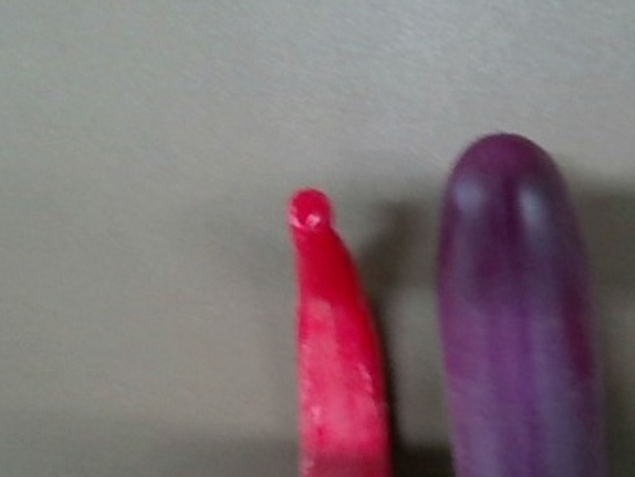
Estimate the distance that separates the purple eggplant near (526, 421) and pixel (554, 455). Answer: Roughly 0.5 inches
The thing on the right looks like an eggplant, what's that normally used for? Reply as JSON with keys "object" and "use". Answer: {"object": "eggplant", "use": "cooking and eating"}
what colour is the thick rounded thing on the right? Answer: Dark purple
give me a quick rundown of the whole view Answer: Two long objects come up from the bottom edge against a plain grey surface. The one near the middle is slim and reddish-pink with a small round tip, and the one on the right is thicker, purple and smooth, like an eggplant. The image is a bit blurry and the left side is empty.
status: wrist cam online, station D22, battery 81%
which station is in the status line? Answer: The station is D22.
